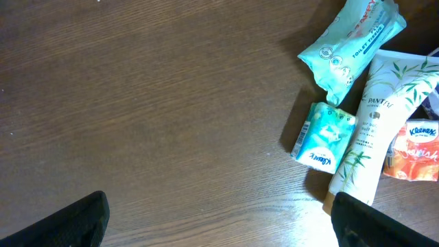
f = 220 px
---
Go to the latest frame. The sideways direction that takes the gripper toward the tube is right.
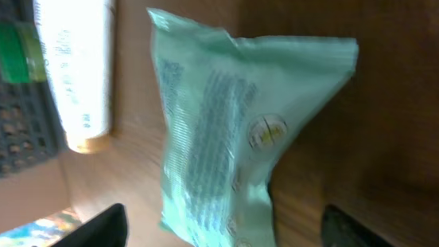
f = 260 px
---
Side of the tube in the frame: left.
